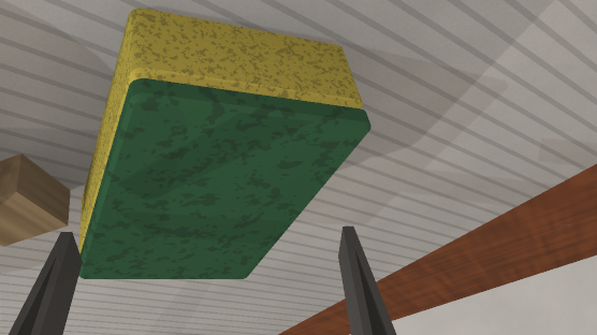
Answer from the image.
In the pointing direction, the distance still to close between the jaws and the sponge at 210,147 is 0.8 centimetres.
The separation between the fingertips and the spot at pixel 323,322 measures 23.8 centimetres.
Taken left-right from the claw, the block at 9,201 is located 5.9 centimetres left.
